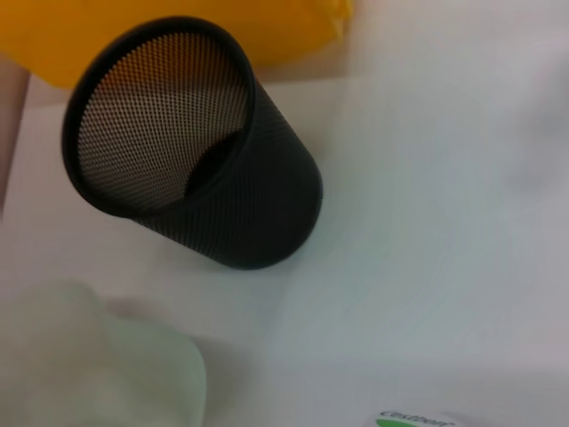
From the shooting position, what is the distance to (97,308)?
25.5 cm

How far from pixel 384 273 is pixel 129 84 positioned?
147 millimetres

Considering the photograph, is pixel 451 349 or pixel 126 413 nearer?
pixel 451 349

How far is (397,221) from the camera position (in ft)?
0.880

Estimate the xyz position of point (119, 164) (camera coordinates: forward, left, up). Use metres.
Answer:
(0.249, 0.073, 0.024)

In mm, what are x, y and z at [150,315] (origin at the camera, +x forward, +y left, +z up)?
(302, 71, -55)

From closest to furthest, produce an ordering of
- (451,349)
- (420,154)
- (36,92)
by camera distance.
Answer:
(451,349), (420,154), (36,92)

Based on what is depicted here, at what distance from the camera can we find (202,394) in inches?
9.04

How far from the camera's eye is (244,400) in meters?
0.270

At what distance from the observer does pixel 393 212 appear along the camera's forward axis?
0.270 meters

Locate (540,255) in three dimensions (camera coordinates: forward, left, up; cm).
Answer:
(24.2, -11.6, -1.8)

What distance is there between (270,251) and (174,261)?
69 millimetres

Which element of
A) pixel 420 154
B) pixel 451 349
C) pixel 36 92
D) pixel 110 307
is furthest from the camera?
pixel 36 92

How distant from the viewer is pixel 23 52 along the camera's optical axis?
1.058 feet

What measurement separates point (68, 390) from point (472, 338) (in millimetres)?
212

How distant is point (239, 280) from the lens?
11.39 inches

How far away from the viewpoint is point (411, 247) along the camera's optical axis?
10.33 inches

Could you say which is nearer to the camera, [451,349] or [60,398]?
[451,349]

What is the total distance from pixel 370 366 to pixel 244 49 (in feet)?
0.589

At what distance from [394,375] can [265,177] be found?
0.110 m

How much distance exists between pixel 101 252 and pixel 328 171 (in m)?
0.145

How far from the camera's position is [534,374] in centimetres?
23.0
